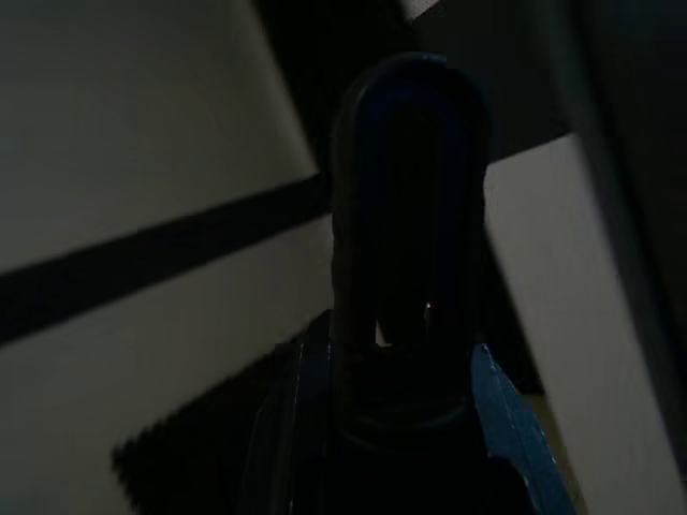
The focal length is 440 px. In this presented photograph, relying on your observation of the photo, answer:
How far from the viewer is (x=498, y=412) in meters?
0.068

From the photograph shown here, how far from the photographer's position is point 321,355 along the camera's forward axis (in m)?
0.074

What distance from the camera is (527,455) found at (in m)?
0.063

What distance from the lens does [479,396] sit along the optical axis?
0.070 metres

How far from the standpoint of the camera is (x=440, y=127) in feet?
0.208

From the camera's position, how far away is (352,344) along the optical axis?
7.0cm

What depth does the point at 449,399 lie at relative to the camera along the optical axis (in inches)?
2.70

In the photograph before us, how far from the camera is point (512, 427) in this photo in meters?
0.067
